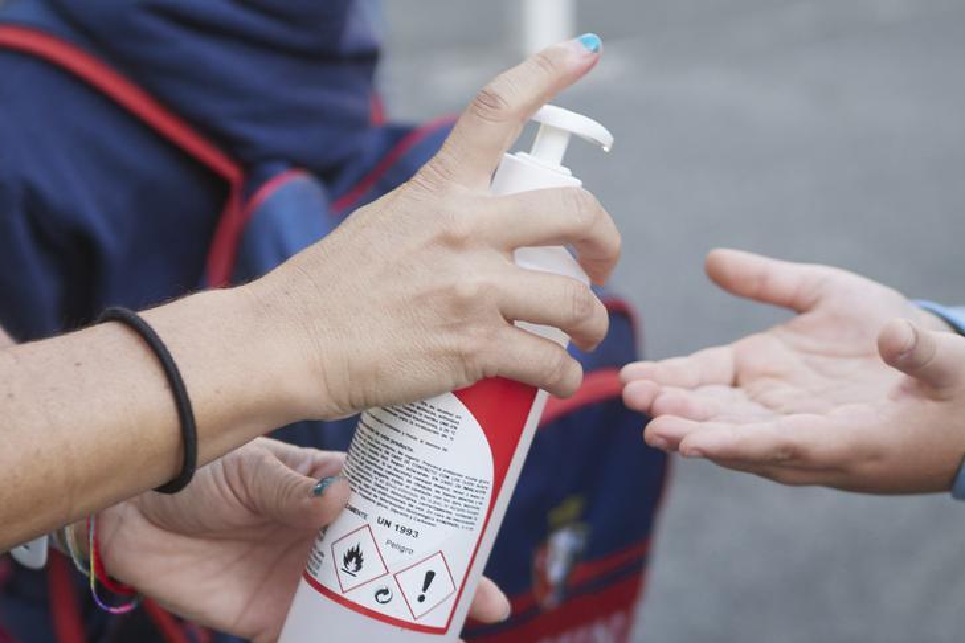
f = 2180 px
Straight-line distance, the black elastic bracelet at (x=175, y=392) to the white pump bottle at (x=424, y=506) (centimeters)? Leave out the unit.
9.7
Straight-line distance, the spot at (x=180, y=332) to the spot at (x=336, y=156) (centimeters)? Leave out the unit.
31.3
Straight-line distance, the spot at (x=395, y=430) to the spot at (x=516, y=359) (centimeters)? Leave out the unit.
5.1
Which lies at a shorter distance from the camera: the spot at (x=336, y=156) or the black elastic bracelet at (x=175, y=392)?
black elastic bracelet at (x=175, y=392)
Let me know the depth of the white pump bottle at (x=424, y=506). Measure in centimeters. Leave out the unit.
75.6
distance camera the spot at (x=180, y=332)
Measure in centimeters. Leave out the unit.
72.5
